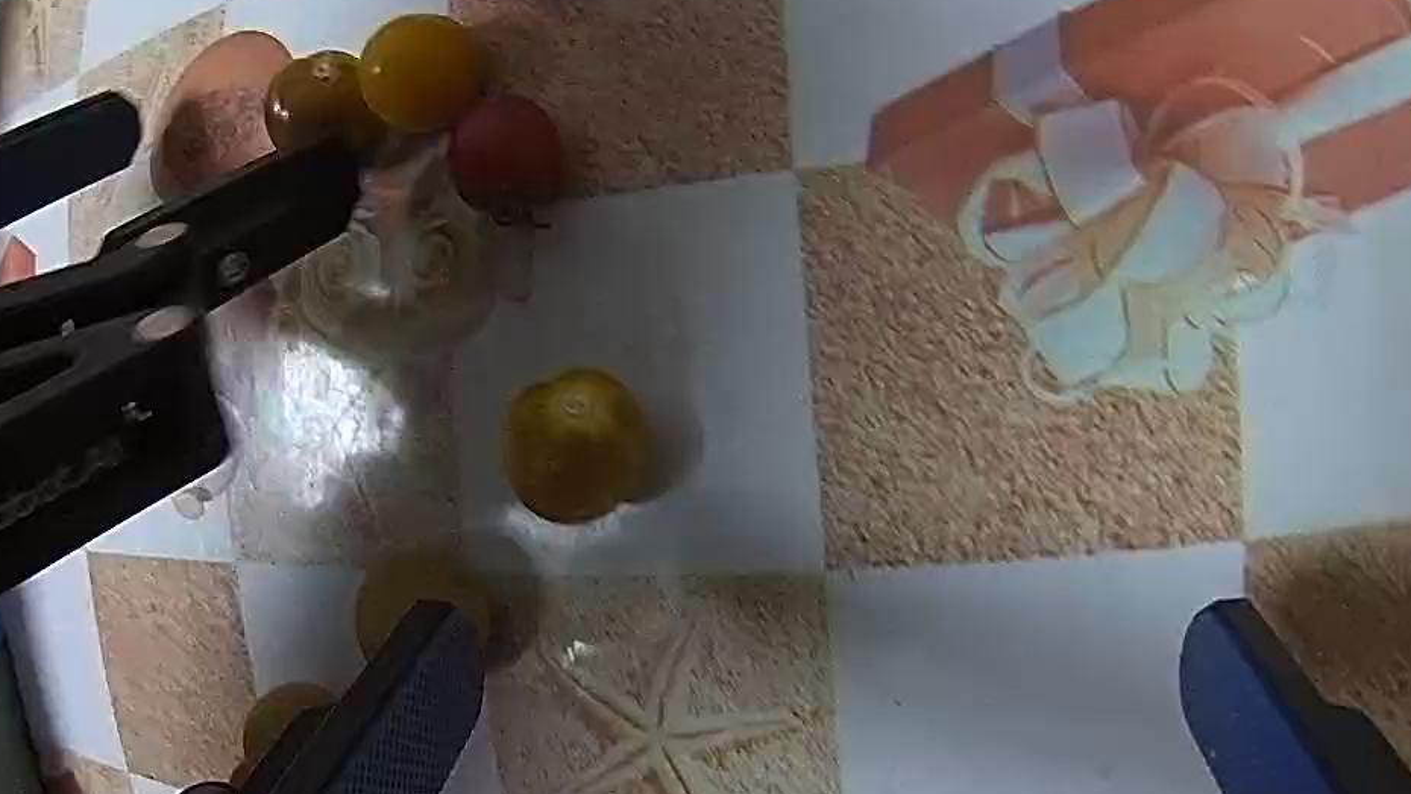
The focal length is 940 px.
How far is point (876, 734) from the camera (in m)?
0.144
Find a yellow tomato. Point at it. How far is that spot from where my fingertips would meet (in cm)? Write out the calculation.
Where the fingertips would meet: pixel (836, 614), depth ≈ 12.9 cm
Yellow tomato: pixel (575, 447), depth ≈ 13.4 cm
Forward = object depth − fingertip depth = 13.4 − 12.9 = 0.5 cm
Right of the fingertips ≈ -3.8 cm
Down from the fingertips ≈ -2.3 cm
Distance = √(forward² + right² + down²) = √(0.5² + (-3.8)² + (-2.3)²) = 4.5 cm
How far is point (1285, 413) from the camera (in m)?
0.132
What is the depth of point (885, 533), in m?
0.144
